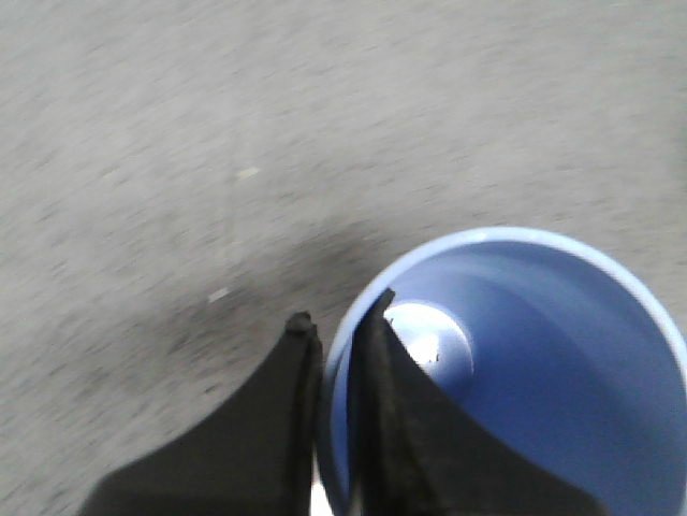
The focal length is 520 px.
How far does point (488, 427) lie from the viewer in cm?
17.9

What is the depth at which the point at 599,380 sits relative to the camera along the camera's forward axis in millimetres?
136

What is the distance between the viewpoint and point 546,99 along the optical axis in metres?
0.30

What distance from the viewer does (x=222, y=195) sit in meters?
0.26

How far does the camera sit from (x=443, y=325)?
204 millimetres

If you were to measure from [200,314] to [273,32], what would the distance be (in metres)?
0.15

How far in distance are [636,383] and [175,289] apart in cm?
18.6

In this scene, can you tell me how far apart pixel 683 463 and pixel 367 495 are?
7.2 cm

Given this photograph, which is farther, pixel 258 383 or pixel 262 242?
pixel 262 242

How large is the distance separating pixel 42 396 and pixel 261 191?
12.8 cm

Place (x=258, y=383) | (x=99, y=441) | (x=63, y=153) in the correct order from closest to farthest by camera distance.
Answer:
(x=258, y=383) → (x=99, y=441) → (x=63, y=153)

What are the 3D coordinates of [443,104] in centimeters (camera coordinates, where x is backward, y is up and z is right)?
(-28.8, 7.1, 5.4)

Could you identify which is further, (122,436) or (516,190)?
(516,190)

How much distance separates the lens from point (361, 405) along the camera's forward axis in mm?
101

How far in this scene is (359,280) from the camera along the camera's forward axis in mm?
255

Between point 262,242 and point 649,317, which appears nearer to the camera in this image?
point 649,317

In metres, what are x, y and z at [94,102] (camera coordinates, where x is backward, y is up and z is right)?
(-0.259, 0.064, -0.122)

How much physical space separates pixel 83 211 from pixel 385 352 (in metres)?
0.20

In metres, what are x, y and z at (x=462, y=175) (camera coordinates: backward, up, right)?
(-0.279, 0.031, 0.062)

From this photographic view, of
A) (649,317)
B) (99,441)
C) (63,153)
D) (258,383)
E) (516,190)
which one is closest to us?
(258,383)

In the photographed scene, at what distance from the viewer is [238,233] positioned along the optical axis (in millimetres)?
252

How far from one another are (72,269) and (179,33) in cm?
13.1

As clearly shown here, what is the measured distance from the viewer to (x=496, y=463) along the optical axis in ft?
0.22
